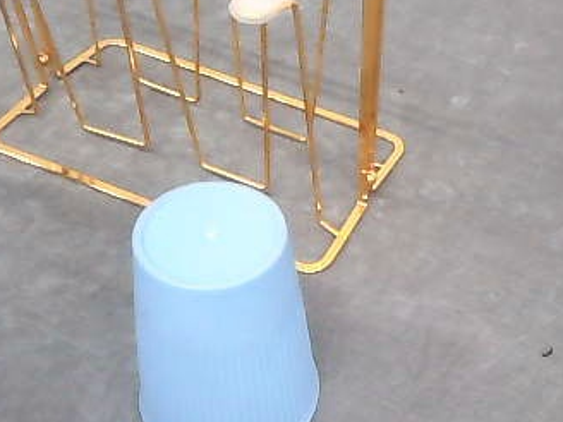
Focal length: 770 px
Prompt: Check if point (160, 210) is closer to camera than point (551, 390). Return JSON.
Response: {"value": true}

Prompt: From where the camera stands, is the rack at (373, 18) or point (517, 96) closer? Return JSON.
Response: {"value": "rack at (373, 18)"}

Prompt: camera to point (529, 31) distance pls
I need it in inches. Return JSON.
Response: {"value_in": 22.8}

